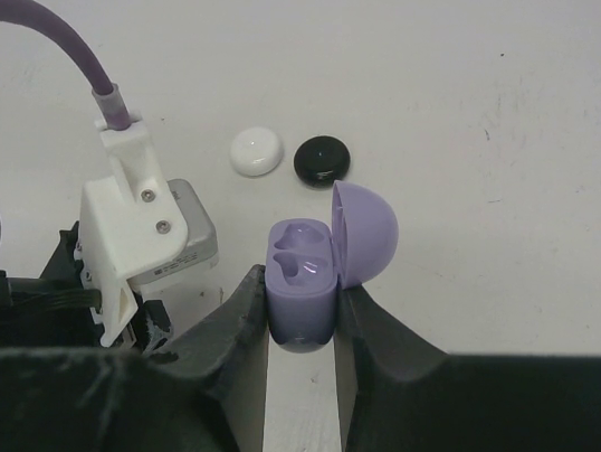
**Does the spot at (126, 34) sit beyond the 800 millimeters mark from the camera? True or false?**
False

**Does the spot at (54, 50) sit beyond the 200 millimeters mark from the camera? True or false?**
True

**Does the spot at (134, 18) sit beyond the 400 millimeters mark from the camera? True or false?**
True

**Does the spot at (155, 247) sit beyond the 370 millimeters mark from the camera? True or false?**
False

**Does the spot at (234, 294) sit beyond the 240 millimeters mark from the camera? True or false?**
False

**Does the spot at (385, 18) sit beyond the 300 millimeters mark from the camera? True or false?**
True

